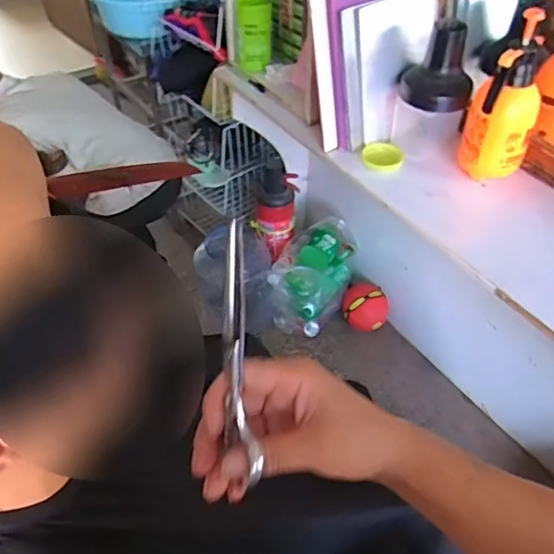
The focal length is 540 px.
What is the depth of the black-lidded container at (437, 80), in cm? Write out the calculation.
Edges: (442, 19), (427, 157)
Physical size ≈ 30.1 cm
Size in pixels = √((442 − 427)² + (157 − 19)²) = 139 px
Depth = focal length × physical size ÷ size in pixels = 540 × 30.1 ÷ 139 = 116.9 cm
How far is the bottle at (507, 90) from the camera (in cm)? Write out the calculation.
Edges: (537, 6), (478, 181)
Physical size ≈ 36.4 cm
Size in pixels = √((537 − 478)² + (181 − 6)²) = 185 px
Depth = focal length × physical size ÷ size in pixels = 540 × 36.4 ÷ 185 = 106.2 cm
